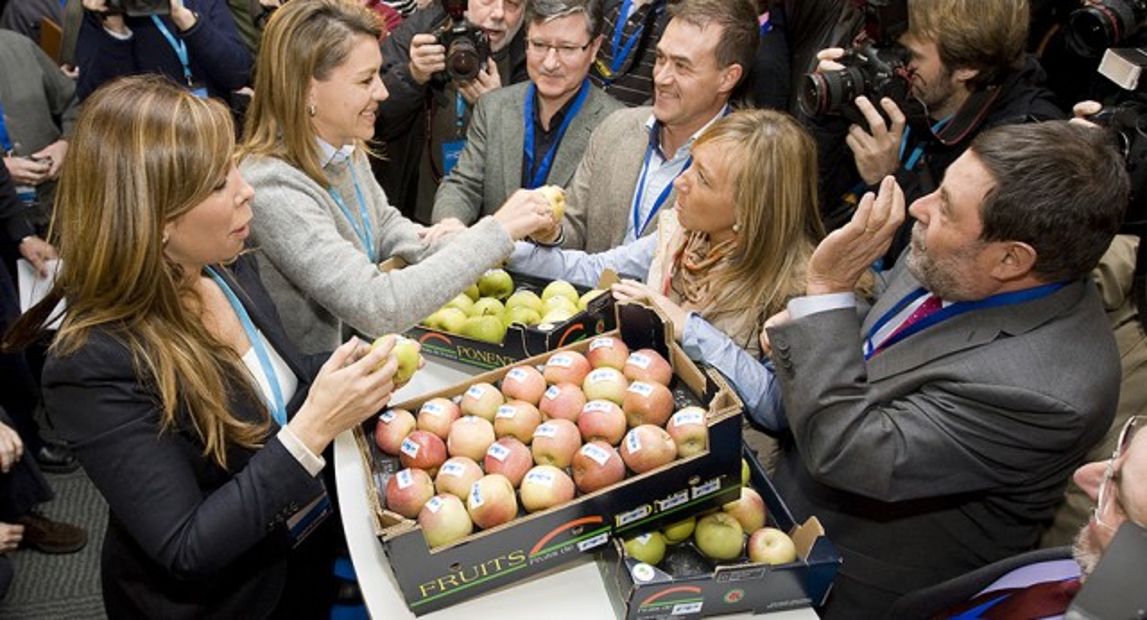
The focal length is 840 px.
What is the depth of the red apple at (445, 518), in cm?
156.0
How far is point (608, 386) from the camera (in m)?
1.839
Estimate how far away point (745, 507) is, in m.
1.738
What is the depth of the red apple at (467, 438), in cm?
174.3
